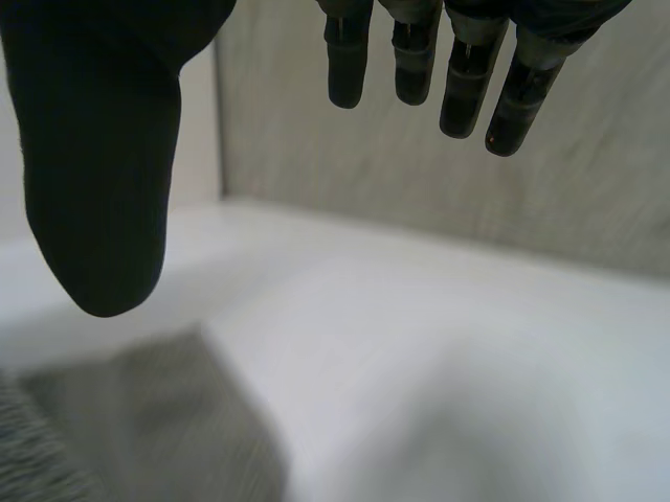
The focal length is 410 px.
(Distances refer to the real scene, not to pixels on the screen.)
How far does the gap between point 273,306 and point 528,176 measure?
38.4 centimetres

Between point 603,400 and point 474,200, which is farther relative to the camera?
point 474,200

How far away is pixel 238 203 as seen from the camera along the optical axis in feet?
2.886

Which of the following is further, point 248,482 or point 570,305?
point 570,305

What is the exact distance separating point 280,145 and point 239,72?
0.173 m

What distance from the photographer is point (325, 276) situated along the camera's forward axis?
49.5 cm

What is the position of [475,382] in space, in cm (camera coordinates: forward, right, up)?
(30.2, 10.6, -9.9)

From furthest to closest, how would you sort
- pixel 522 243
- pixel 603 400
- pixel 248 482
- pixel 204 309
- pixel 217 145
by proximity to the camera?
pixel 217 145 > pixel 522 243 > pixel 204 309 > pixel 603 400 > pixel 248 482

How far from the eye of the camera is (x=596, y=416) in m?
0.268

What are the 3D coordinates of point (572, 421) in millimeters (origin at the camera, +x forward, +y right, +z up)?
(263, 155, -113)

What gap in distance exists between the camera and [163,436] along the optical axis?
246 mm

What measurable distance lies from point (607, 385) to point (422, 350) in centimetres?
13.5

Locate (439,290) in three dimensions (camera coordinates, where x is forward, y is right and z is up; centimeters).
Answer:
(46.1, 12.0, -4.8)

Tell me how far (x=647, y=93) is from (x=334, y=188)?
457 millimetres

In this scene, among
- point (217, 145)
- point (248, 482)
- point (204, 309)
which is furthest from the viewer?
point (217, 145)

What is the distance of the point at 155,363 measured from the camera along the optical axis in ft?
1.039

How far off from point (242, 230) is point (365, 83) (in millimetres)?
310

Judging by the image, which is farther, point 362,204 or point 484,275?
point 362,204

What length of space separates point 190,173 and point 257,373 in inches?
24.76

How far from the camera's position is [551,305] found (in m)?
0.424

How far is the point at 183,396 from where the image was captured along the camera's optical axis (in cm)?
28.0

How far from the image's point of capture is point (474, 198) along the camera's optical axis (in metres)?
0.603

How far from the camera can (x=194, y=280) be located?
472mm
